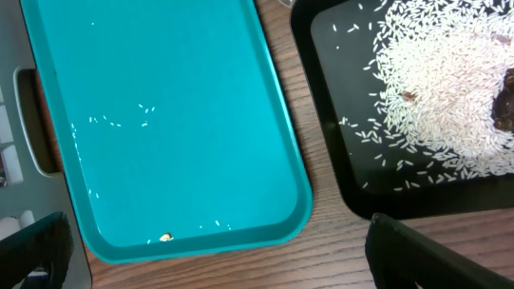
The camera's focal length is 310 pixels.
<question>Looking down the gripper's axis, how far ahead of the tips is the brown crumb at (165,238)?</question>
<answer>19.5 centimetres</answer>
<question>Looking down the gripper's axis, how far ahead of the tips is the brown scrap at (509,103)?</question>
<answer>13.4 centimetres</answer>
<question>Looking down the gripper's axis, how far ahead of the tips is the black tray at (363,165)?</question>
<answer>15.4 centimetres</answer>
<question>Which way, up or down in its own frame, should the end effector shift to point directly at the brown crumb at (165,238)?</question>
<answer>down</answer>
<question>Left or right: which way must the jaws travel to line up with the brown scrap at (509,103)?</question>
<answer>right</answer>
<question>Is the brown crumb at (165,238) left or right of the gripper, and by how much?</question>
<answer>left 6.2 centimetres</answer>
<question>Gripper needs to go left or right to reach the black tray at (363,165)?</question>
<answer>right</answer>
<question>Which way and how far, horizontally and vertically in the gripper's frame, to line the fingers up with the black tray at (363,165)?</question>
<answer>right 12.5 centimetres, then down 7.8 centimetres</answer>
